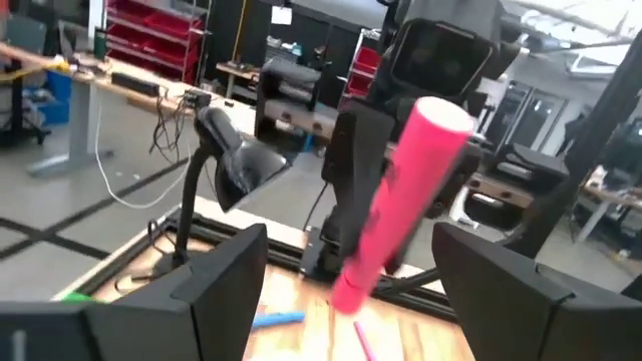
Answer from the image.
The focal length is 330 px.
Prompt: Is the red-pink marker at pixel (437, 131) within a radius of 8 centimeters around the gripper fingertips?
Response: Yes.

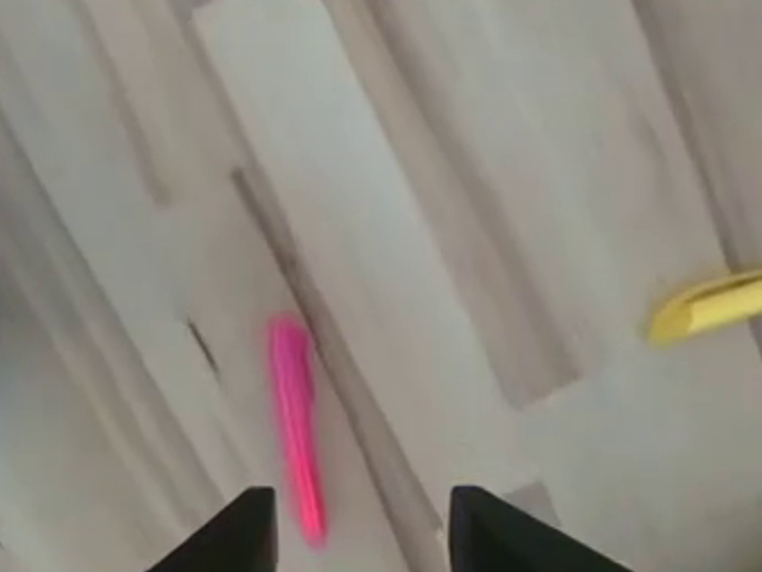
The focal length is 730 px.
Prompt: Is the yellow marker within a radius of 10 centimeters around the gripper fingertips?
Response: No.

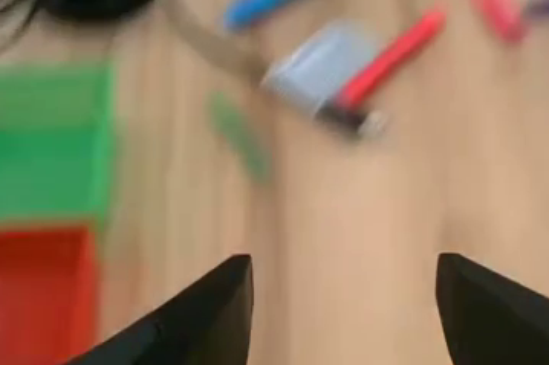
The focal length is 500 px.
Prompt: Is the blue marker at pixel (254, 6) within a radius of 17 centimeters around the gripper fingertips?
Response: No.

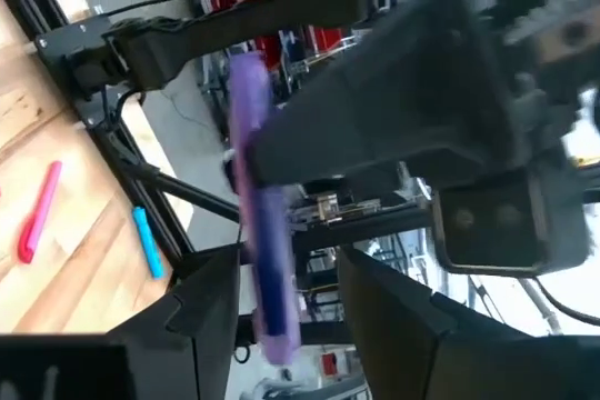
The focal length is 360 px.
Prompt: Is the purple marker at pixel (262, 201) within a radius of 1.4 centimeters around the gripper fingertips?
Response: No.

